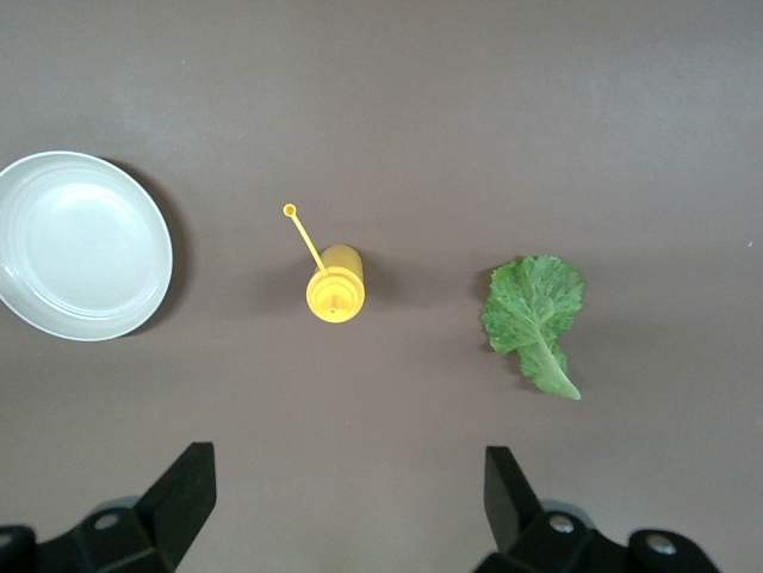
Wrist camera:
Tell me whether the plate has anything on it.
The plate is empty.

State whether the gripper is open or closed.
The gripper is open, with its two black fingers spread wide apart.

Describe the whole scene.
Three things are spread out in a row on a plain grey-brown surface: a white round plate at the left edge, a small yellow bottle-like container with a thin strap in the middle, and a green leaf on the right. Two black gripper fingers reach in from the bottom of the view.

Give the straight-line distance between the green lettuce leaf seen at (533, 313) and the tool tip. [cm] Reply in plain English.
Close to 38.9 centimetres.

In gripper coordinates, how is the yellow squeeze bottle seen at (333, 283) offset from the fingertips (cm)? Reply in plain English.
2.8 centimetres left, 4.0 centimetres up and 21.0 centimetres forward.

